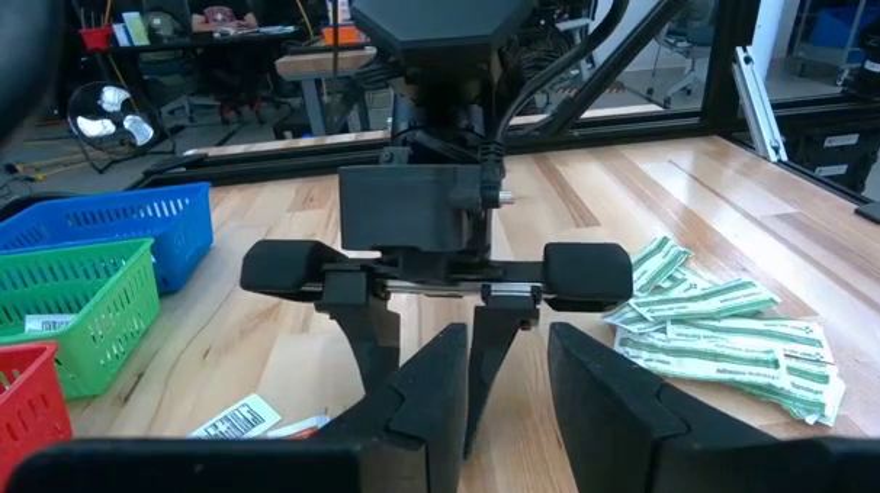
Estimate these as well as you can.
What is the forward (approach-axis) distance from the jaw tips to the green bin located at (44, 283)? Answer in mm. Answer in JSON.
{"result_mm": 216}
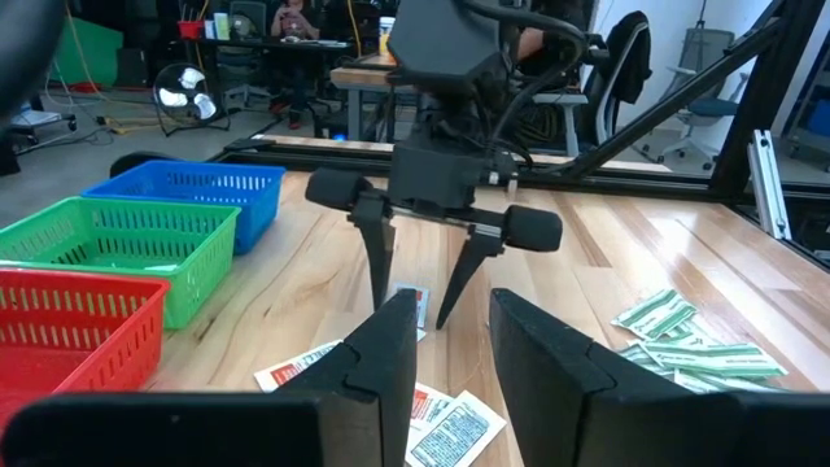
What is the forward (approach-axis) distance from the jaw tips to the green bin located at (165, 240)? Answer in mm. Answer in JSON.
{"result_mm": 253}
